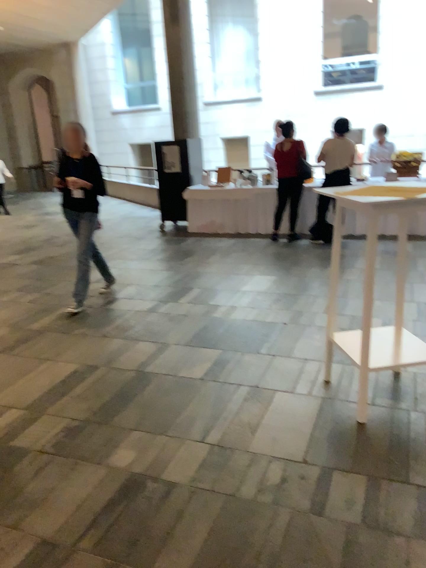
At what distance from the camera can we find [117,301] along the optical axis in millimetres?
4625

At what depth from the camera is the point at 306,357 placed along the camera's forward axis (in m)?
3.25

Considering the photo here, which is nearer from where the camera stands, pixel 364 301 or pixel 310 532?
pixel 310 532

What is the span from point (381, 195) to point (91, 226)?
122 inches

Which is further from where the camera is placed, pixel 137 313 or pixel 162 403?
pixel 137 313

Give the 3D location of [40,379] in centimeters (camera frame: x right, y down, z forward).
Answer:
(-118, 66, 319)

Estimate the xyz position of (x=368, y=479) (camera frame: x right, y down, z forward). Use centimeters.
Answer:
(69, 87, 210)

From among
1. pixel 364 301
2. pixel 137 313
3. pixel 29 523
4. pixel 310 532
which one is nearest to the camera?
pixel 310 532

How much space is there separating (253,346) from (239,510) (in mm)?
1588

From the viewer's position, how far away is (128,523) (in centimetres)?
194

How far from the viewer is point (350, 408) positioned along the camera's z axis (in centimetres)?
264

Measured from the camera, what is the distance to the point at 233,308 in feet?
14.0

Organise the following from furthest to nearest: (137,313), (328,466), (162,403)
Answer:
1. (137,313)
2. (162,403)
3. (328,466)

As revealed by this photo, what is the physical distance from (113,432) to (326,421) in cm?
115

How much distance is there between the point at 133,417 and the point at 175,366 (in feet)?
2.06

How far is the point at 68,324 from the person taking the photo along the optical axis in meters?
4.14

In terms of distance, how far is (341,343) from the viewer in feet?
8.69

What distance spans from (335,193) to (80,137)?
2772 millimetres

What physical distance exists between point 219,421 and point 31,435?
103 centimetres

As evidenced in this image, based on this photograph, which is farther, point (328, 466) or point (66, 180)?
point (66, 180)

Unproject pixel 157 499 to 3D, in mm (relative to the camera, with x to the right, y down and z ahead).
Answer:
(-246, 946, 2061)

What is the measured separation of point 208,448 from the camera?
238 cm

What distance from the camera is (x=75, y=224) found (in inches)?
180
